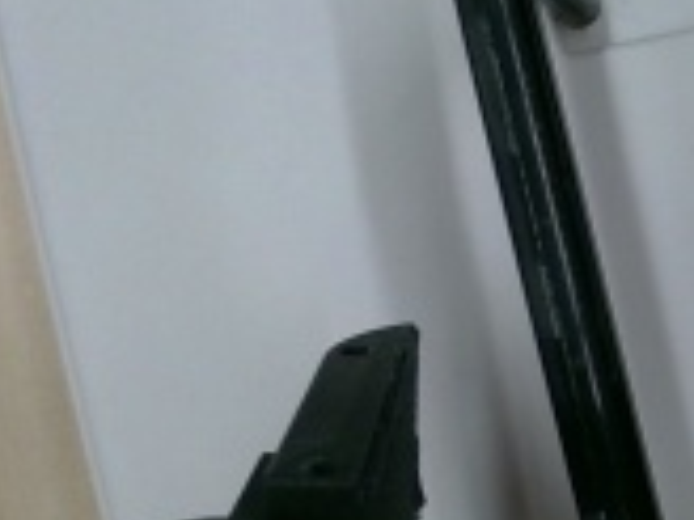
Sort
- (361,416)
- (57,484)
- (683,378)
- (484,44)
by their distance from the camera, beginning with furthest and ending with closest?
1. (57,484)
2. (683,378)
3. (484,44)
4. (361,416)

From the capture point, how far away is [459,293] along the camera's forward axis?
0.137 metres

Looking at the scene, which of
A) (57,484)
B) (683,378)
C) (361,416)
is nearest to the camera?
(361,416)

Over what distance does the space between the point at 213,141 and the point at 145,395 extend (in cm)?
4.0

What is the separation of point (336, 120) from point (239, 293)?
1.18 inches

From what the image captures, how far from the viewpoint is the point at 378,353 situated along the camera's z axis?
0.311 feet

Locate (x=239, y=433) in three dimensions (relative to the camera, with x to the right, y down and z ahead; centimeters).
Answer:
(-1.6, 2.6, 14.0)

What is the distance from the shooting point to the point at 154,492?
0.462 feet

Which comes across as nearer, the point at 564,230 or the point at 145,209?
the point at 564,230

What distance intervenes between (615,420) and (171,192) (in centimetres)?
7.9

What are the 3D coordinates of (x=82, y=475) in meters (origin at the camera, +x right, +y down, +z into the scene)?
(-0.078, 0.065, 0.286)

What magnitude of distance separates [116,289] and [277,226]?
26mm

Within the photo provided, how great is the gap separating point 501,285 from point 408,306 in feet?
0.047

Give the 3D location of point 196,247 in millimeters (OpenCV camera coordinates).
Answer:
(-22, -2, 144)

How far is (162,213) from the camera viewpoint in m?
0.145

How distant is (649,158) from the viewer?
0.137 meters

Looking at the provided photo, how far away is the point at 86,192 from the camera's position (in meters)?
0.147

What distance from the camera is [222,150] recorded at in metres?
0.145

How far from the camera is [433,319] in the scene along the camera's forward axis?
0.137 metres

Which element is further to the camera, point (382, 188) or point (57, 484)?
point (57, 484)

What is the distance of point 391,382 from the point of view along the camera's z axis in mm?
89

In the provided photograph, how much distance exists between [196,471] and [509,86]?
0.075m
